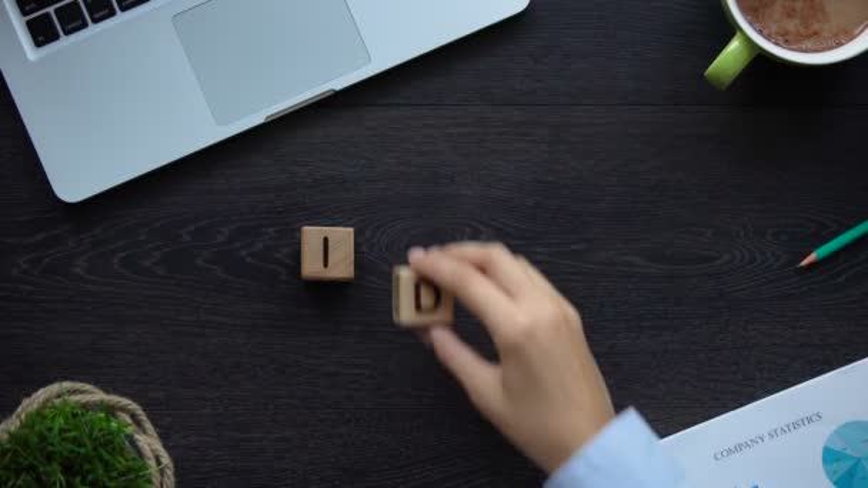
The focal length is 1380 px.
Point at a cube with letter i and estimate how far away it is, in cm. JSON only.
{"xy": [327, 254], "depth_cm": 89.2}
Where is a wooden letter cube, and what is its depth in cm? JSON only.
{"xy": [419, 301], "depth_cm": 81.1}
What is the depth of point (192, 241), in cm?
91.0
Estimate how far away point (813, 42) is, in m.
0.896
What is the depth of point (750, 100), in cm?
92.6
